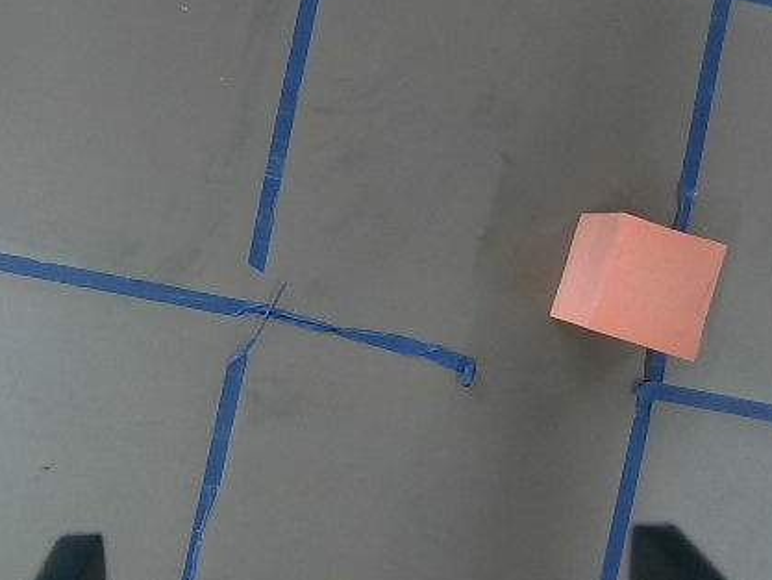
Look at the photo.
Question: Tell me if the orange block is wider than 4.9 cm. Return JSON.
Answer: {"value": true}

